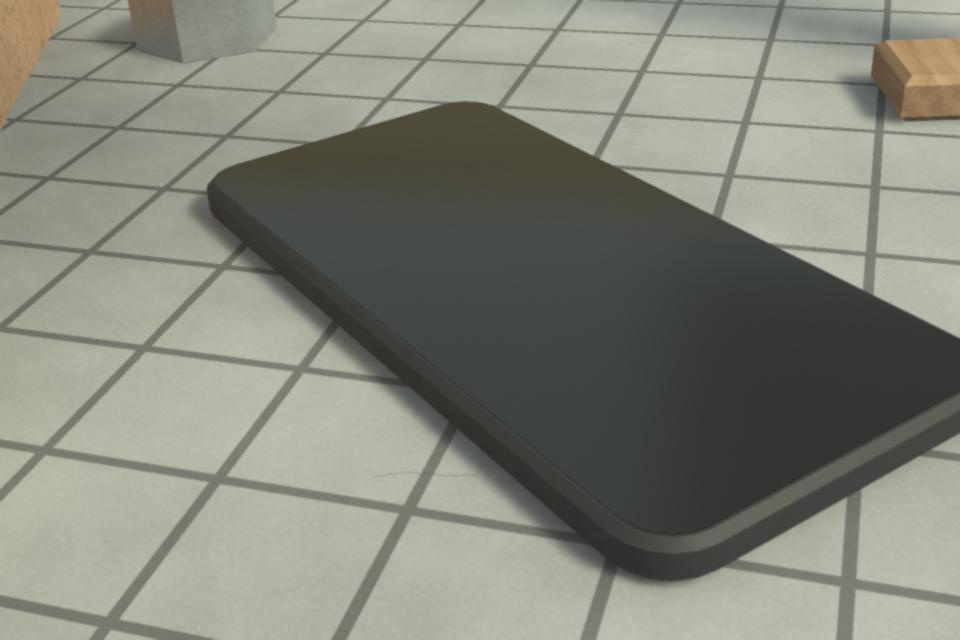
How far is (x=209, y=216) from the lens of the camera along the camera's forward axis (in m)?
0.277

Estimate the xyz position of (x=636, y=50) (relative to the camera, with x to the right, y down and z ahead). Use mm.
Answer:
(46, -79, 358)

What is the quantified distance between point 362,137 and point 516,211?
0.056 metres

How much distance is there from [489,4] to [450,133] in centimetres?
12.9

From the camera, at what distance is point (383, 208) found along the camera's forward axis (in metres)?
0.257

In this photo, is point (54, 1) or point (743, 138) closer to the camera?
point (743, 138)

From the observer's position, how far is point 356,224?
0.823ft

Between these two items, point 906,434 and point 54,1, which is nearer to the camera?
point 906,434

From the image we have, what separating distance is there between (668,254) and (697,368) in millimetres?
39

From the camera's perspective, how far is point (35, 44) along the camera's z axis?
1.237 ft

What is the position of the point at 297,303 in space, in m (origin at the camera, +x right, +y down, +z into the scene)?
(-0.036, -0.003, 0.241)

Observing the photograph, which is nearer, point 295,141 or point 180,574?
point 180,574

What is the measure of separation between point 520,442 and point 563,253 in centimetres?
6.0

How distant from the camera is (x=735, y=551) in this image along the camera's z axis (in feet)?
0.556

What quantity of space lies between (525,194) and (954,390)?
10.1 centimetres

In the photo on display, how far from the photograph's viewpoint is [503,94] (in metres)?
0.333

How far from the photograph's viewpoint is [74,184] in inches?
11.64

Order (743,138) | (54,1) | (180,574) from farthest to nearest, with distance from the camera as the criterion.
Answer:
(54,1) → (743,138) → (180,574)

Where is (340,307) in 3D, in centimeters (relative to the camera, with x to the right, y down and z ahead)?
(-2.6, -0.2, 22.6)

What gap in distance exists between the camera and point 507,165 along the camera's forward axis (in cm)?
27.2

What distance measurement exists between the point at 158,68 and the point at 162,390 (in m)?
0.177

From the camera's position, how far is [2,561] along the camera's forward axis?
180mm

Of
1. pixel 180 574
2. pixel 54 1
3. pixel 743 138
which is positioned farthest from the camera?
pixel 54 1
